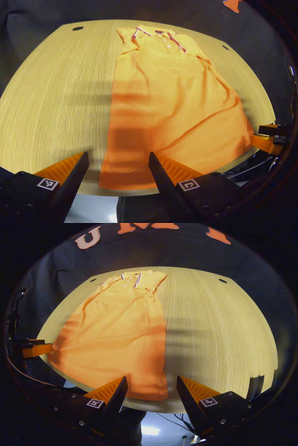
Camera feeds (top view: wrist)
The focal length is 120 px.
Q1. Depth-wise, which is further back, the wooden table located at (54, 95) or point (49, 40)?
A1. point (49, 40)

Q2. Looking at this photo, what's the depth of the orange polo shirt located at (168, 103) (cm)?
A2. roughly 23.5 centimeters

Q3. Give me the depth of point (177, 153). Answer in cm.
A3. roughly 18.9 centimeters

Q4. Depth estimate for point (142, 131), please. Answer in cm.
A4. roughly 19.7 centimeters

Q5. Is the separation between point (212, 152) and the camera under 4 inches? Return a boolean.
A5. false

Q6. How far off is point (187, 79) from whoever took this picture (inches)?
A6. roughly 11.0 inches

